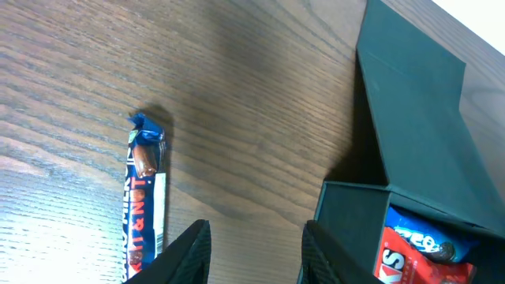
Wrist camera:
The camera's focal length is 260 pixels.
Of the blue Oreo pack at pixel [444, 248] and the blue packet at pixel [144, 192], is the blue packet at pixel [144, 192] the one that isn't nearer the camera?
no
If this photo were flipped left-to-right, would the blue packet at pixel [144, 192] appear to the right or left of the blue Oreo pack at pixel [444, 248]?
right
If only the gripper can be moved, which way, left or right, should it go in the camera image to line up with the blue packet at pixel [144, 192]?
left
